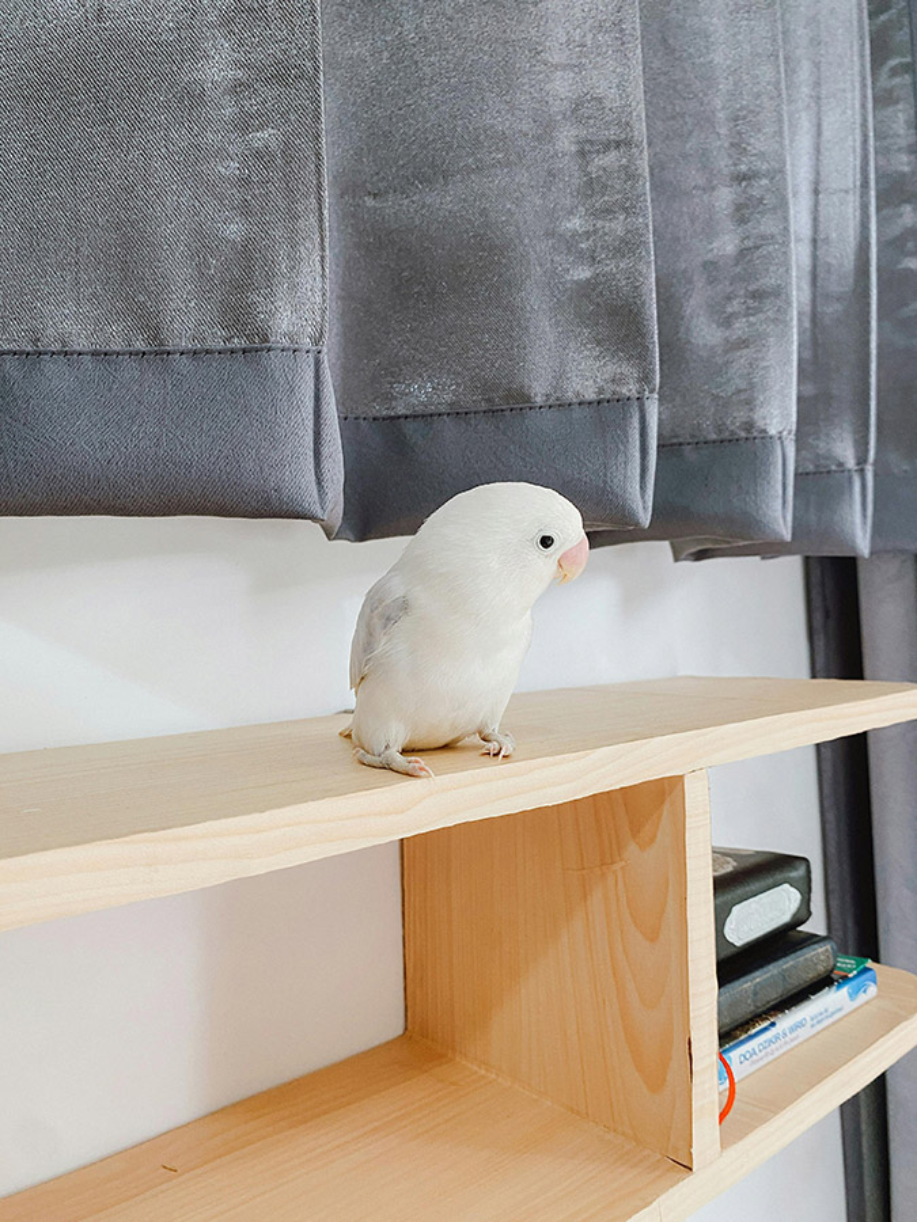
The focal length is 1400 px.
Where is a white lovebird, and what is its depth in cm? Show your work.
Pixel: (457, 622)
Endpoints: (370, 766), (538, 486)
Apparent span = √((538 - 370)² + (766 - 486)²) = 327 px
Actual span ≈ 11.5 cm
Distance = focal length × actual span / apparent span = 1400 × 11.5 / 327 = 49.2 cm
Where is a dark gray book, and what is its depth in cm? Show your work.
Pixel: (770, 974)
Endpoints: (717, 1006), (830, 940)
Apparent span = √((830 - 717)² + (1006 - 940)²) = 131 px
Actual span ≈ 6.5 cm
Distance = focal length × actual span / apparent span = 1400 × 6.5 / 131 = 69.5 cm
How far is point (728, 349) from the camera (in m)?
0.650
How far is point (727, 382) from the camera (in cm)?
64.8
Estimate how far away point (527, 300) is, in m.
0.569
